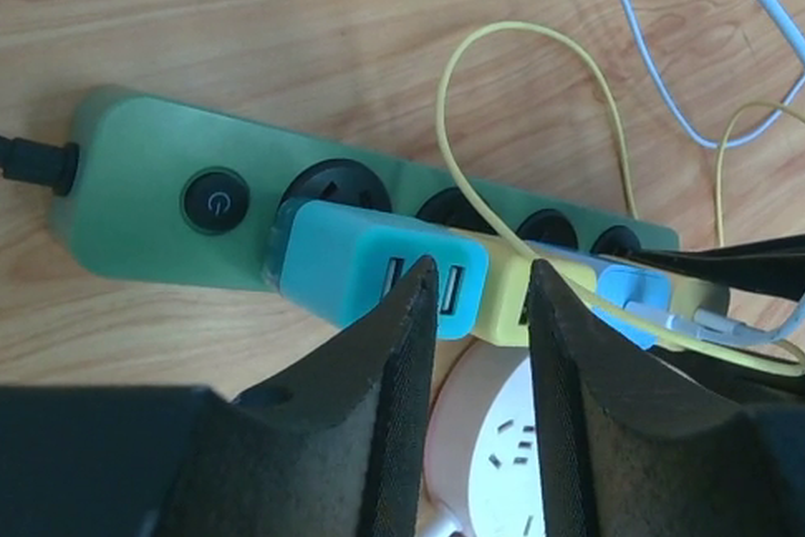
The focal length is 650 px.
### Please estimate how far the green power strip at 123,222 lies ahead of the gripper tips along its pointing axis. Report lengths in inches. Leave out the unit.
0.4

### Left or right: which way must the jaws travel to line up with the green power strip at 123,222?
left

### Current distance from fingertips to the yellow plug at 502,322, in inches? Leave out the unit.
1.1

